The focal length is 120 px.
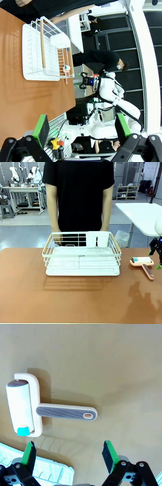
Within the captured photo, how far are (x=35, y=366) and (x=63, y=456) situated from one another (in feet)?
0.792

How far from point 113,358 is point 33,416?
0.177 metres

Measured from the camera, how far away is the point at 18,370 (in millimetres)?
228

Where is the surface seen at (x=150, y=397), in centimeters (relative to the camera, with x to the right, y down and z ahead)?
(12.8, -1.4, 20.4)

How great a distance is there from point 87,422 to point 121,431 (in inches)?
2.94

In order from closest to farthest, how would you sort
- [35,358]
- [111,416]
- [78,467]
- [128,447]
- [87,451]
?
[35,358] → [111,416] → [128,447] → [87,451] → [78,467]

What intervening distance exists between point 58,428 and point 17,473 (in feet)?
0.657

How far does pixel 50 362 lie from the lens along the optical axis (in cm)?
21.0

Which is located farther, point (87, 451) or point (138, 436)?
point (87, 451)

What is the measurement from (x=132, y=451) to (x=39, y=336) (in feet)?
1.035

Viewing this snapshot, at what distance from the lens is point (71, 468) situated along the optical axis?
30.2cm

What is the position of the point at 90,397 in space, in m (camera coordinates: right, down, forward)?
(0.017, -0.014, 0.227)

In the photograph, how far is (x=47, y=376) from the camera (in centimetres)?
22.3

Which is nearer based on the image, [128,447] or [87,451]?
[128,447]

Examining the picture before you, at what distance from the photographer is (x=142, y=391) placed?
0.663 ft

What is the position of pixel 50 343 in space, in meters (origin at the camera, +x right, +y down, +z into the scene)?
(-0.053, -0.107, 0.194)

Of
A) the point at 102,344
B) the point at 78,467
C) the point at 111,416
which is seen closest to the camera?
the point at 102,344

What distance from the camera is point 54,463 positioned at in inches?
12.09

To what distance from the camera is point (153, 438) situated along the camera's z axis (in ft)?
0.791

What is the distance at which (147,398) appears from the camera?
0.673 feet

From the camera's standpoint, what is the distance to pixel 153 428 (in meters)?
0.230

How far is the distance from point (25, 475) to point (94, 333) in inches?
8.02
